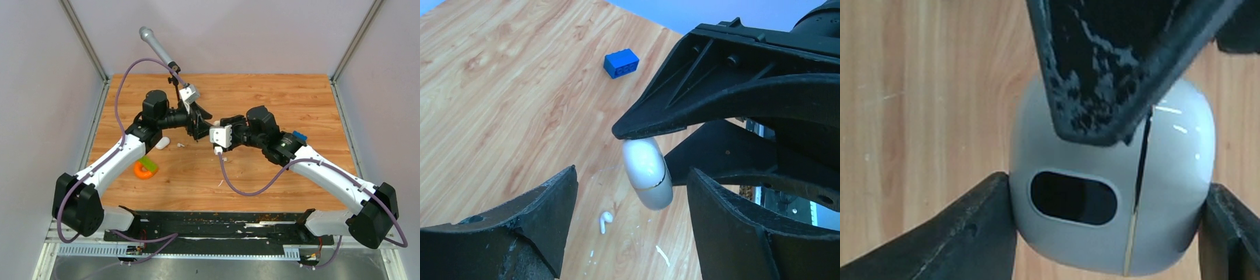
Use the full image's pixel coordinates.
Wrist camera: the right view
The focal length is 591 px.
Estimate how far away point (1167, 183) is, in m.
0.12
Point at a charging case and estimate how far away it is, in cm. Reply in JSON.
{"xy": [1172, 194], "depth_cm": 12.2}
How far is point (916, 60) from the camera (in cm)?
35.6
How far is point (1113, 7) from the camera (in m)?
0.08
